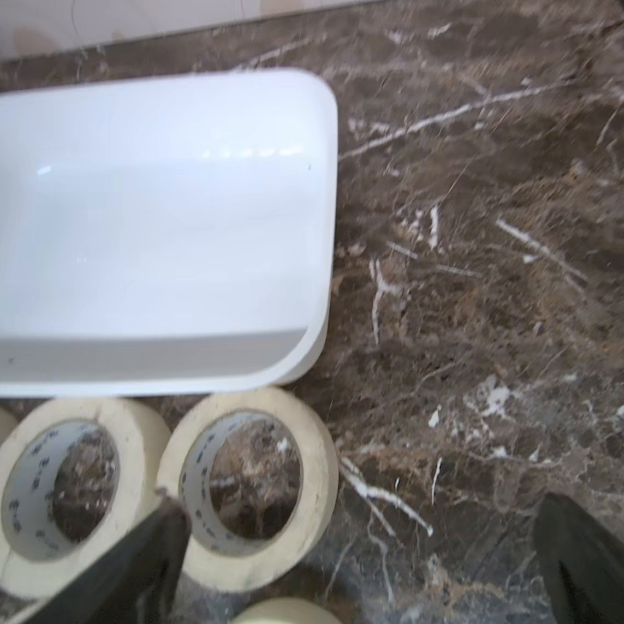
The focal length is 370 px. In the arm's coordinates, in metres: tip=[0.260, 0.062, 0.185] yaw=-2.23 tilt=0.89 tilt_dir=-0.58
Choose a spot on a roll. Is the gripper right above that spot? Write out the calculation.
Roll: at (231, 563)
Spot straight below the gripper: (390, 497)
Error right in the picture ≈ -0.093 m
Error up in the picture ≈ -0.033 m
Picture right, in the arm's axes = (cos(yaw), sin(yaw)) = (cos(-2.23), sin(-2.23)) = (-0.612, -0.790)
Picture up, in the arm's axes = (-sin(yaw), cos(yaw)) = (0.790, -0.612)
Move = error right × picture right + error up × picture up = -0.093 × (-0.612, -0.790) + (-0.033) × (0.790, -0.612) = (0.031, 0.094) m
Goal = tip + move = (0.260, 0.062) + (0.031, 0.094) = (0.291, 0.156) m
Distance to move = √(0.031² + 0.094²) = 0.099 m
Lined up (within 0.02 m)? 0.099 ≥ 0.02, so no
